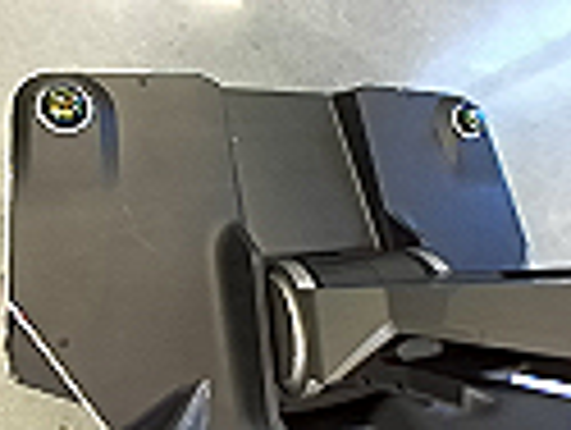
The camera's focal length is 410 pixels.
Compare the depth of the spot at pixel (x=61, y=345) and the spot at pixel (x=258, y=212); which is closer to the camera? Answer: I'd say the spot at pixel (x=61, y=345).
how far away is the spot at pixel (x=568, y=121) from the camera in this shot Answer: Somewhere near 120.1 centimetres.
Can you measure the spot at pixel (x=61, y=345) to the spot at pixel (x=436, y=52)? Answer: I'd say 105.7 centimetres.
Between the spot at pixel (x=568, y=148) and the spot at pixel (x=180, y=185), which is further from where the shot was taken? Answer: The spot at pixel (x=568, y=148), by depth.
Depth of the spot at pixel (x=436, y=52) from the viewer? Answer: It's about 106.9 centimetres away.
Estimate, in the real 3D scene, the distance from the spot at pixel (x=568, y=148) to the spot at pixel (x=258, y=212). Answer: I'd say 107.2 centimetres.
Given 20 centimetres, is the spot at pixel (x=102, y=176) nearer the camera than that? (Y/N) Answer: N.
